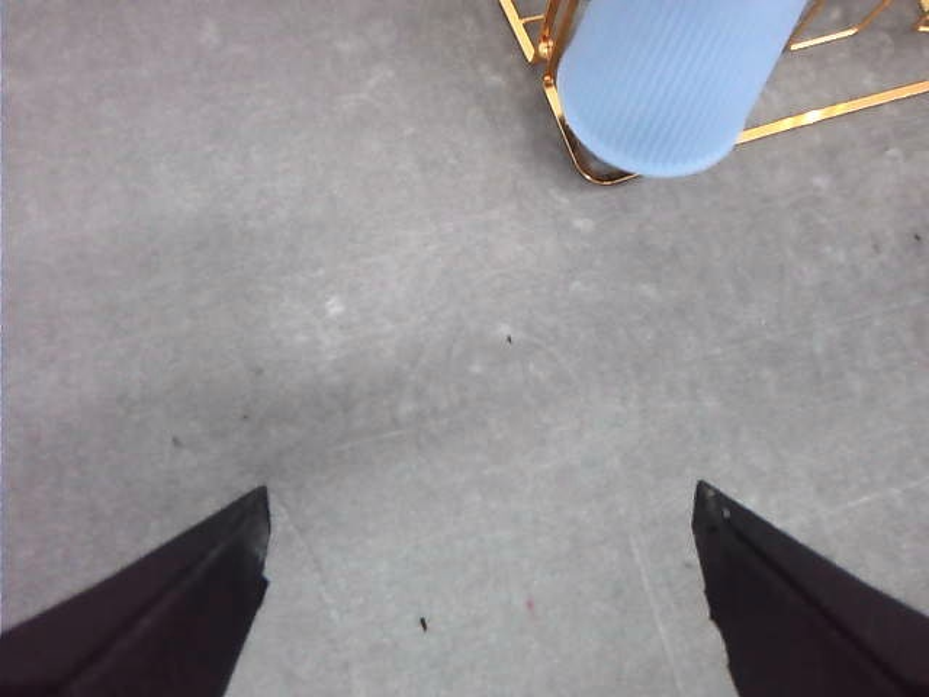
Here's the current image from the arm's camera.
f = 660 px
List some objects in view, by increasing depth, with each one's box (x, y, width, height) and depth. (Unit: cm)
- blue ribbed cup: [557, 0, 250, 177]; 24.5 cm
- gold wire rack: [499, 0, 430, 184]; 32.5 cm

